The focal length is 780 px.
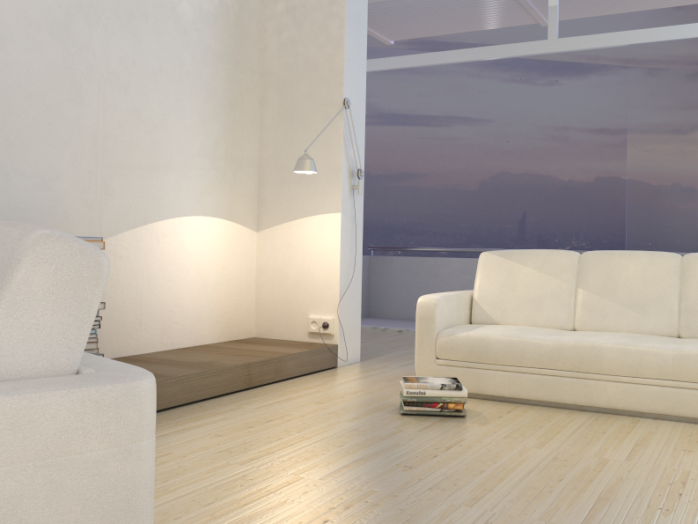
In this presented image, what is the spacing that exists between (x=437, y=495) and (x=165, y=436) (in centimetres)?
130

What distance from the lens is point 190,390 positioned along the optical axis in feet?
13.3

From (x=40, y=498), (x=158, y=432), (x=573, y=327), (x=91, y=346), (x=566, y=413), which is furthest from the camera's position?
(x=573, y=327)

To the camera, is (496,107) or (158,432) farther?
(496,107)

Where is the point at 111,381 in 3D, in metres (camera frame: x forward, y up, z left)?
(1.35, -0.21, 0.41)

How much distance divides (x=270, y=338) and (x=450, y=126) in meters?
7.45

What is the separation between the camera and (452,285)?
9004 mm

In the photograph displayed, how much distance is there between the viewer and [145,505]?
1.41m

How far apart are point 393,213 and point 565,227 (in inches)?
115

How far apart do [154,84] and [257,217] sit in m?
1.39

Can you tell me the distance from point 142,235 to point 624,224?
10143mm

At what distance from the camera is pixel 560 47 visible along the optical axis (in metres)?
7.32

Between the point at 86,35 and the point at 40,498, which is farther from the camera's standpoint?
the point at 86,35

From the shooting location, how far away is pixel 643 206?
7.02 meters

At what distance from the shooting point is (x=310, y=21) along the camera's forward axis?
559cm

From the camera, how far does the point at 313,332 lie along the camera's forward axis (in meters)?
5.56

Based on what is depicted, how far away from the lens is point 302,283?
221 inches

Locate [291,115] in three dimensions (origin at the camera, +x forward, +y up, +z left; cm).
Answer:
(567, 107, 42)

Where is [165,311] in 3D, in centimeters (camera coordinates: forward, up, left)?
(493, -31, 116)

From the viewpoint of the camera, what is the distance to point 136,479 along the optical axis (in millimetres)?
1384

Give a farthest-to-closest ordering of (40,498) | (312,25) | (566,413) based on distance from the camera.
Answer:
(312,25) > (566,413) > (40,498)

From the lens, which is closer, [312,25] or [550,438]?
[550,438]

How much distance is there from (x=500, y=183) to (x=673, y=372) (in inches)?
346
